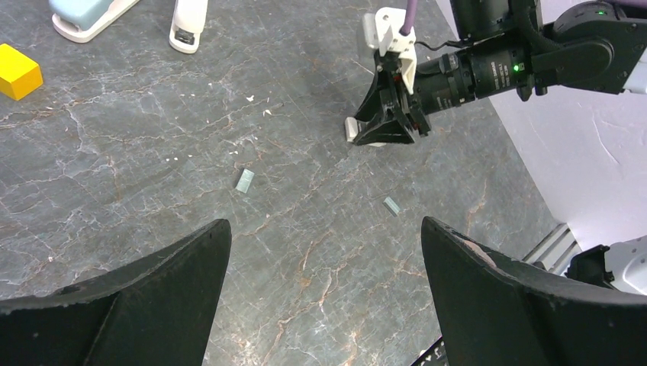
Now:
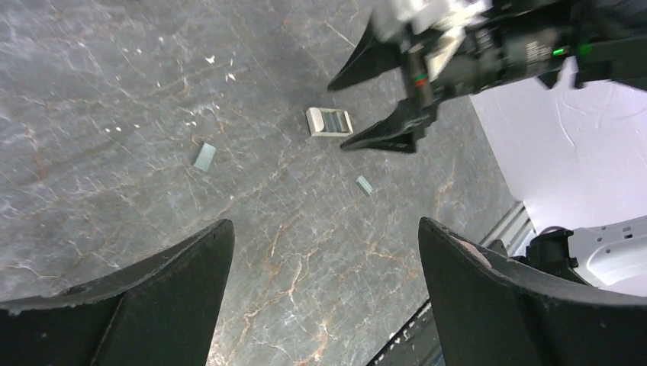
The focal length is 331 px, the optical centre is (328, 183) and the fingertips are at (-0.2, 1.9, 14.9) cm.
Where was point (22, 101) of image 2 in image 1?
[107, 139]
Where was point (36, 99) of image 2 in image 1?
[116, 137]
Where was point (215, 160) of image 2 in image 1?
[253, 183]
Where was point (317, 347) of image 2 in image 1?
[347, 357]
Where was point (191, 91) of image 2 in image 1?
[234, 125]
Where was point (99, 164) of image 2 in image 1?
[160, 187]
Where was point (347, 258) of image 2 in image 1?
[375, 274]
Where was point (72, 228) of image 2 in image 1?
[139, 239]
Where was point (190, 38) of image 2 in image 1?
[233, 82]
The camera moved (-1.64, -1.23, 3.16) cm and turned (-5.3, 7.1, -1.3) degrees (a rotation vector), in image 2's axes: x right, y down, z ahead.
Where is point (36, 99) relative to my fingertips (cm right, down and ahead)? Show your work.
Same point in image 1: (116, 137)
Lens distortion: small, but the shift is too small to rely on once the turn is undone
Estimated depth ≈ 22.7 cm
Right of the camera ≈ -20.3 cm
Down from the camera ≈ -5.9 cm
From the fingertips = (right, down, depth) − fingertips = (-20.3, -5.9, 22.7) − (-0.2, 1.9, 14.9) = (-20.1, -7.8, 7.8) cm
Between the fingers? no
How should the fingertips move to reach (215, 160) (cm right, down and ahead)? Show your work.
Same point in image 1: (253, 183)
Lens distortion: small, but the shift is too small to rely on once the turn is undone
Estimated depth ≈ 30.0 cm
Right of the camera = (x − centre x) × depth / focal length = (215 − 328) × 30.0 / 331 = -10.2 cm
Down from the camera = (y − centre y) × depth / focal length = (160 − 183) × 30.0 / 331 = -2.1 cm
From the fingertips = (right, down, depth) − fingertips = (-10.2, -2.1, 30.0) − (-0.2, 1.9, 14.9) = (-10.0, -4.0, 15.1) cm
Between the fingers? no
